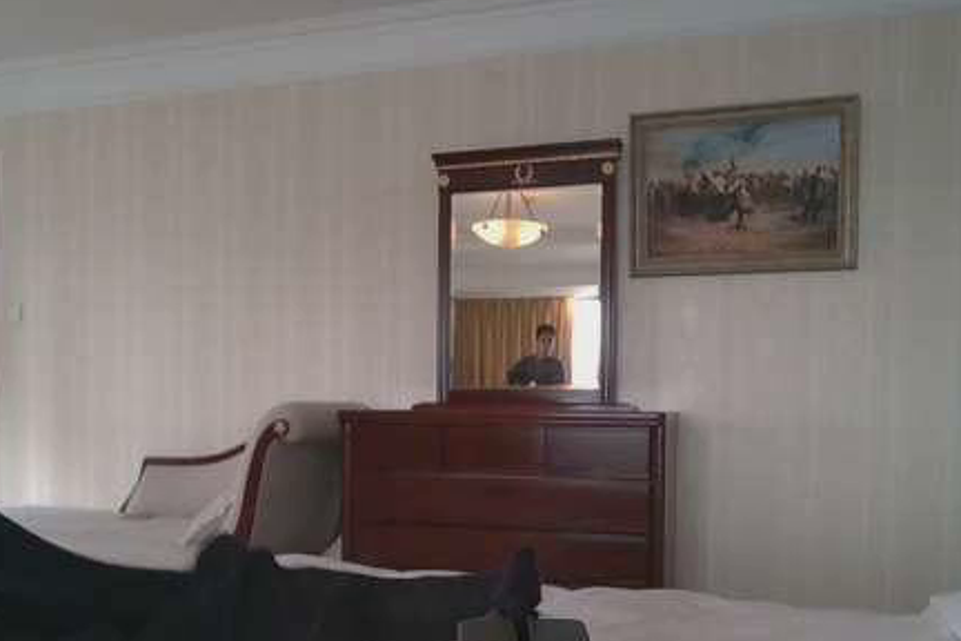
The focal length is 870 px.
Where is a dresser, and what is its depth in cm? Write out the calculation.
Pixel: (452, 484)
Opposite edges: (345, 486), (670, 498)
Size in pixels = sqrt((670 - 345)^2 + (498 - 486)^2) = 325 px
Actual size ≈ 114.9 cm
Distance = focal length * actual size / size in pixels = 870 * 114.9 / 325 = 307.6 cm
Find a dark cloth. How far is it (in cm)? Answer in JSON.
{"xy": [532, 370], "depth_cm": 341.4}
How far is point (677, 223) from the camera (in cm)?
324.7
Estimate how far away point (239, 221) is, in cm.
379.4
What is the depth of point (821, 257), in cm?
311.0
